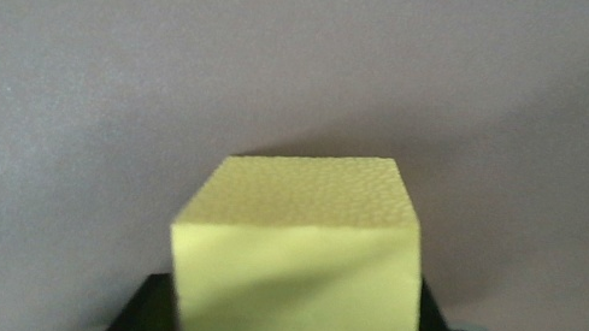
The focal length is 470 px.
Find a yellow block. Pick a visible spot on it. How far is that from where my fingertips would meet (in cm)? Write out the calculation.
Where the fingertips would meet: pixel (286, 287), depth ~ 16.4 cm
Yellow block: pixel (296, 254), depth ~ 10.2 cm
Forward = object depth - fingertip depth = 10.2 - 16.4 = -6.2 cm
Right of the fingertips ~ 0.6 cm
Down from the fingertips ~ -3.0 cm
Distance = sqrt(forward**2 + right**2 + down**2) = sqrt((-6.2)**2 + 0.6**2 + (-3.0)**2) = 6.9 cm
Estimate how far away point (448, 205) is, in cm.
16.5
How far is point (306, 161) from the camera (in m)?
0.157
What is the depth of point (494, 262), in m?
0.168
